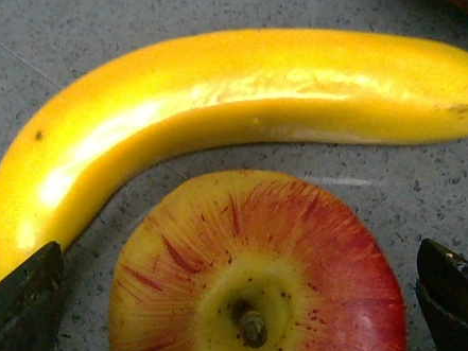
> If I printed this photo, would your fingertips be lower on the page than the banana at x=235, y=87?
yes
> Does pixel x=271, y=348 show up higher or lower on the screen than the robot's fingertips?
lower
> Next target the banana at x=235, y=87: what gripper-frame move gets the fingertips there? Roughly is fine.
right by 0 inches; up by 1 inch; forward by 2 inches
